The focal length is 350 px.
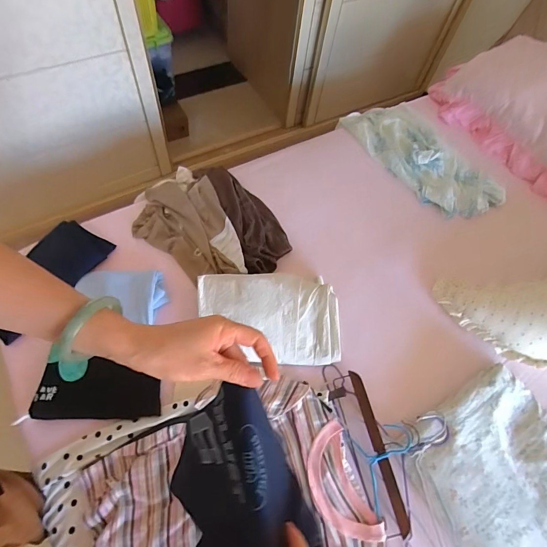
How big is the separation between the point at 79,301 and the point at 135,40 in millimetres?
1024

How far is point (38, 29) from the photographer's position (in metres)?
0.889

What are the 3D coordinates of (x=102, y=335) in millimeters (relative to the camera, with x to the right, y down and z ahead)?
(-146, 53, 298)

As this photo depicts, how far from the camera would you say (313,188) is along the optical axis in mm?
1140

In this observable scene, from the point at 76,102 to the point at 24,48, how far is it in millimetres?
181

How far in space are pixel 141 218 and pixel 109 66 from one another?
1.518ft

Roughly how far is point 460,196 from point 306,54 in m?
0.929

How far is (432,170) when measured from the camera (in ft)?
3.664

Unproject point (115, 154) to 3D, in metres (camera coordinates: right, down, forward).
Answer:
(-0.596, -0.450, 1.315)

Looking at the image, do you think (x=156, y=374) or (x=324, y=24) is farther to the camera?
(x=324, y=24)

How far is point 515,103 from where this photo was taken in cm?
114.4

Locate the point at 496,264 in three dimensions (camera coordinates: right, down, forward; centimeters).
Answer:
(74.1, -2.8, 115.9)

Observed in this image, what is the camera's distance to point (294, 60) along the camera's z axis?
5.205 feet

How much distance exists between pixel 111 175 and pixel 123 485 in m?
1.135

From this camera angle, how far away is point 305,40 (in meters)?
1.452

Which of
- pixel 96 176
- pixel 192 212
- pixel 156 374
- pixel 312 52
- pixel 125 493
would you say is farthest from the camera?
pixel 312 52

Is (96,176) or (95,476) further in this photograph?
(96,176)

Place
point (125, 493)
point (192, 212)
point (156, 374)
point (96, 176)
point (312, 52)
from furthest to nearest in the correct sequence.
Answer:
point (312, 52), point (96, 176), point (192, 212), point (125, 493), point (156, 374)

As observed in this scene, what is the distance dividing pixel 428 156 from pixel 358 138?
0.243 meters

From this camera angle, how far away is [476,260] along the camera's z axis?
1178 mm

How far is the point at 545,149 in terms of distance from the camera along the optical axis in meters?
1.102

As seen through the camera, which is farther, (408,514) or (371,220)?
(371,220)

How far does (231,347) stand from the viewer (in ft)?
1.155
